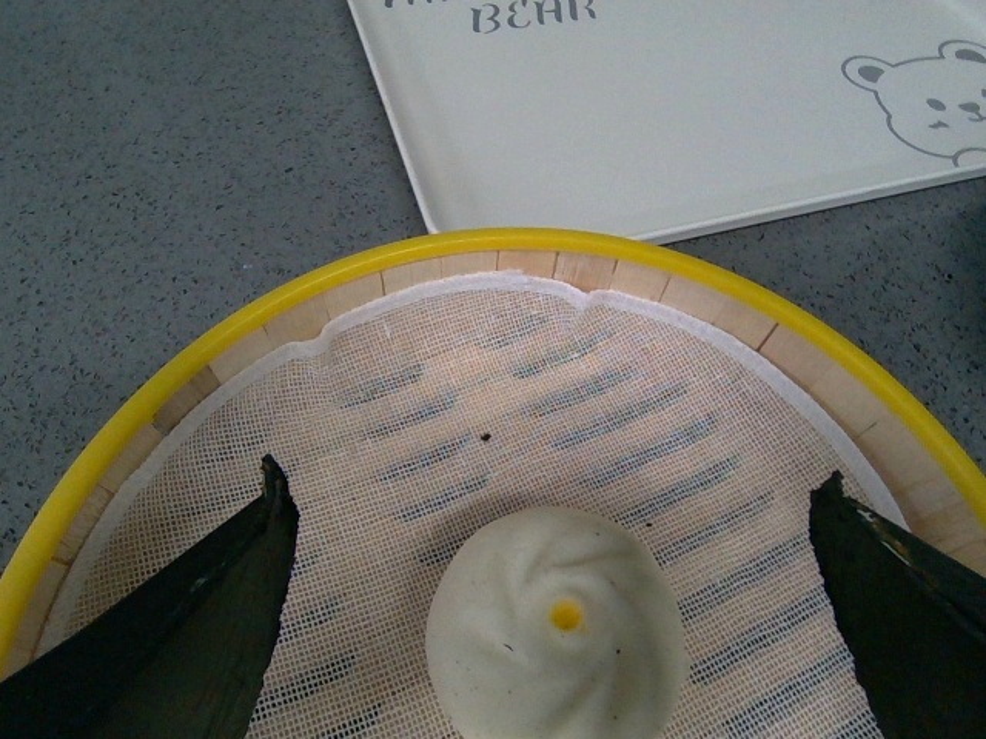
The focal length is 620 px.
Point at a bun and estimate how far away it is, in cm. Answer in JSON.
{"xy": [556, 644], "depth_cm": 12.0}
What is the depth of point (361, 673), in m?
0.144
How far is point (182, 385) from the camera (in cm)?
14.6
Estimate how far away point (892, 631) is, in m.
0.081
